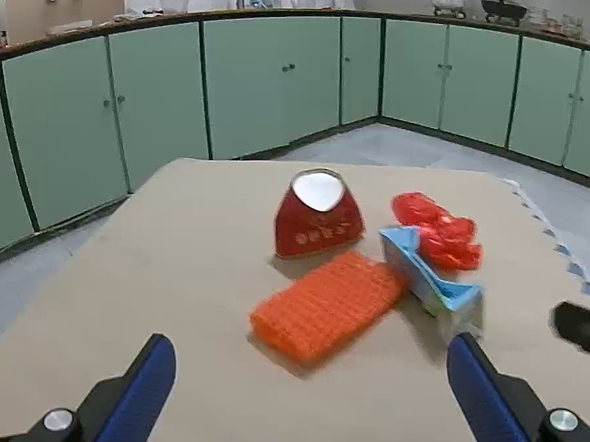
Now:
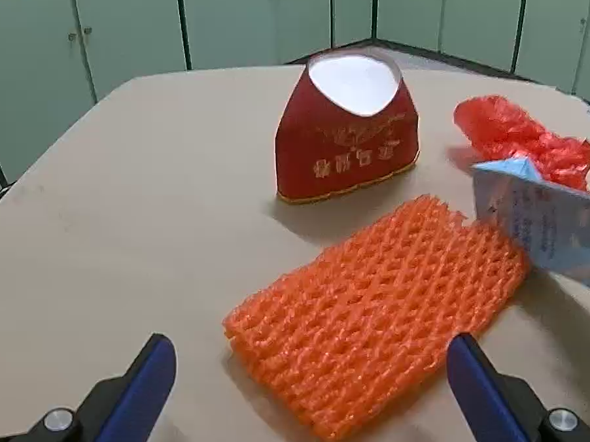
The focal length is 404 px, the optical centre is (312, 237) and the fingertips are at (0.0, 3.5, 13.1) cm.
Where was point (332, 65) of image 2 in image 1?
[306, 179]
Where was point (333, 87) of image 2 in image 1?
[305, 194]
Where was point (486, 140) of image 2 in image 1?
[406, 220]
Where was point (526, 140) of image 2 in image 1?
[431, 220]
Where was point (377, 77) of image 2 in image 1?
[331, 187]
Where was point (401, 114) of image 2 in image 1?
[349, 208]
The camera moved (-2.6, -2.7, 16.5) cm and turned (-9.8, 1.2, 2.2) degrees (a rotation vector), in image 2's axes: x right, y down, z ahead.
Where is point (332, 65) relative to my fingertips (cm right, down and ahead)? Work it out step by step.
Match in image 1: (306, 179)
Lens distortion: too large to triangulate
Depth by eye ≈ 19.5 cm
Right of the camera ≈ 1.1 cm
Down from the camera ≈ -8.9 cm
From the fingertips = (right, down, depth) − fingertips = (1.1, -8.9, 19.5) − (0.0, 3.5, 13.1) = (1.1, -12.4, 6.4) cm
Would the fingertips close on that exact spot? no
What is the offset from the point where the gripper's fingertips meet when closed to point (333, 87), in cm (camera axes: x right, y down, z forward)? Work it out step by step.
Match in image 1: (305, 194)
Lens distortion: small
Corrected for the turn = (305, 194) rotated by (9.8, -1.2, -2.2) degrees = (293, 123)
Disparity in x = 293 − 333 = -40 px
Pixels from centre = 293 − 312 = -19 px
Depth = (focal length × move right − pixels from centre × move ahead) / disparity = (404 × (-2.6) − (-19) × 16.5) / (-40) = (-1050.4 − (-313.5)) / (-40) = -736.9 / (-40) = 18.4 cm
Right of the camera ≈ 1.0 cm
Down from the camera ≈ -7.2 cm
From the fingertips = (right, down, depth) − fingertips = (1.0, -7.2, 18.4) − (0.0, 3.5, 13.1) = (1.0, -10.7, 5.3) cm
Would the fingertips close on that exact spot? no
